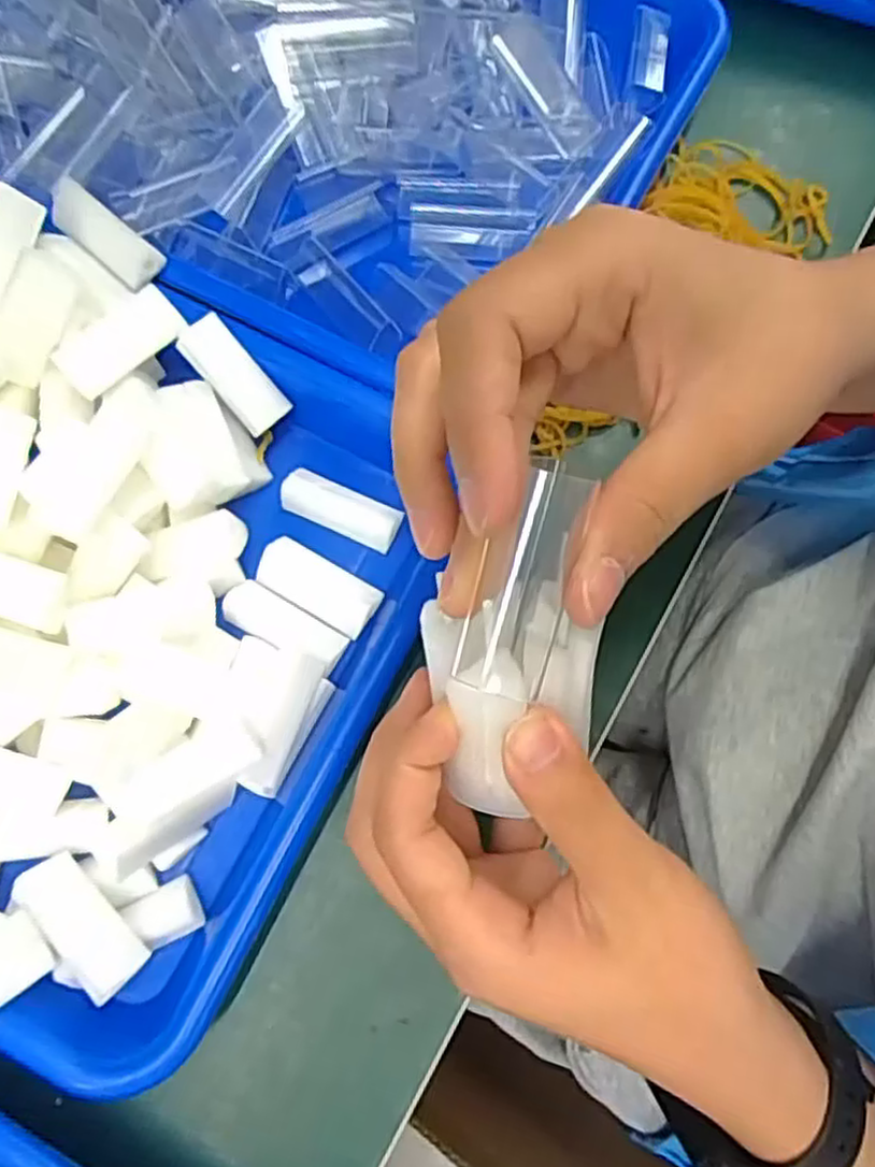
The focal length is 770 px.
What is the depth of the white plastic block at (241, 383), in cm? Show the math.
Edge pixels: (189, 325), (275, 425)
Physical size ≈ 5.1 cm
Size in pixels = √((275 - 189)² + (425 - 325)²) = 132 px
Depth = focal length × physical size / size in pixels = 770 × 5.1 / 132 = 29.7 cm
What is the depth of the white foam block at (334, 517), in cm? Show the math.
Edge pixels: (280, 485), (396, 536)
Physical size ≈ 4.9 cm
Size in pixels = √((396 - 280)² + (536 - 485)²) = 127 px
Depth = focal length × physical size / size in pixels = 770 × 4.9 / 127 = 29.7 cm
